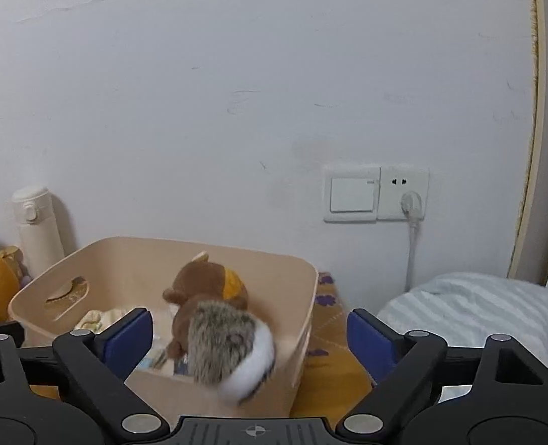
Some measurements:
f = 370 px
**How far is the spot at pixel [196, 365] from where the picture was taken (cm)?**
22.1cm.

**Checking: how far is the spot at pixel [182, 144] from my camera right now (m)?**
The depth is 0.531m.

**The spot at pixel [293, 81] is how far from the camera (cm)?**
Looks like 50.9cm.

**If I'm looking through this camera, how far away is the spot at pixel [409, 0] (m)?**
About 0.468m from the camera.

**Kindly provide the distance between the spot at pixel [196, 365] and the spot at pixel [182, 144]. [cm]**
Best guess: 38.1cm.

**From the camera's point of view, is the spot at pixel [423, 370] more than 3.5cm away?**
yes

